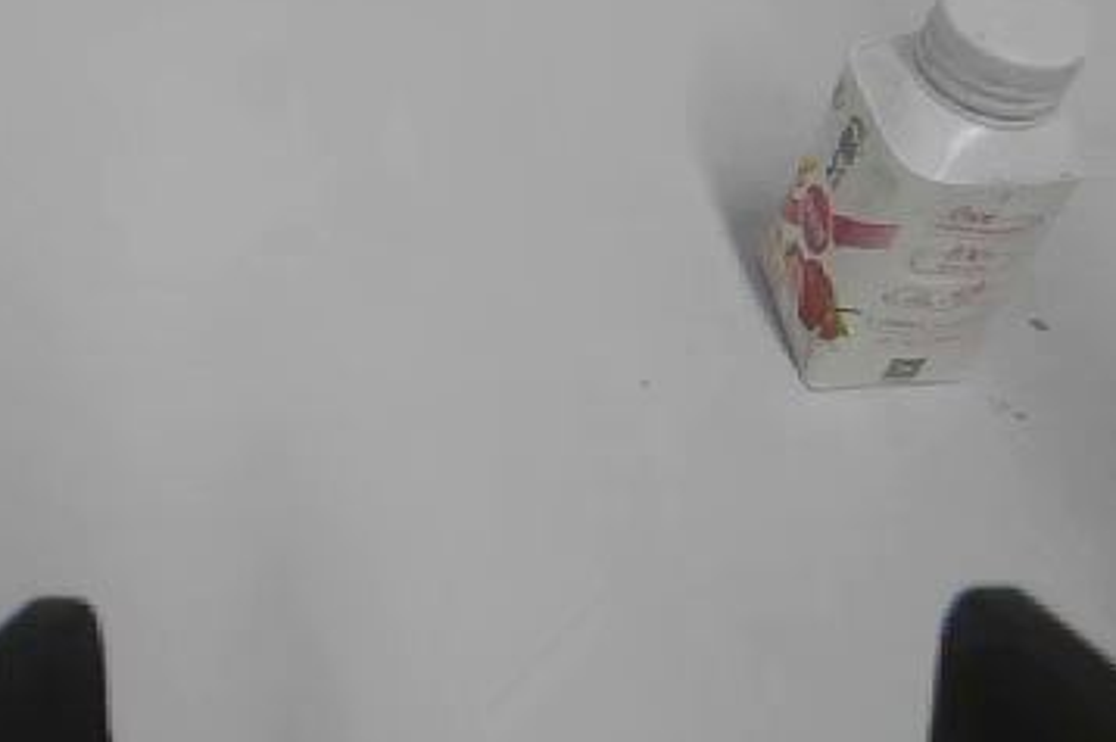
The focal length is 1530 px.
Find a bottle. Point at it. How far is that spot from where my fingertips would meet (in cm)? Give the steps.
Where the fingertips would meet: pixel (521, 707), depth ≈ 12.0 cm
Bottle: pixel (921, 219), depth ≈ 37.4 cm
Ahead = object depth - fingertip depth = 37.4 - 12.0 = 25.4 cm
Right of the fingertips ≈ 10.3 cm
Down from the fingertips ≈ -4.4 cm
Distance = √(ahead² + right² + down²) = √(25.4² + 10.3² + (-4.4)²) = 27.8 cm
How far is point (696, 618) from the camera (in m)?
0.386
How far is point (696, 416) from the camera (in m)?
0.428
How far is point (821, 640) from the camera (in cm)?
38.4
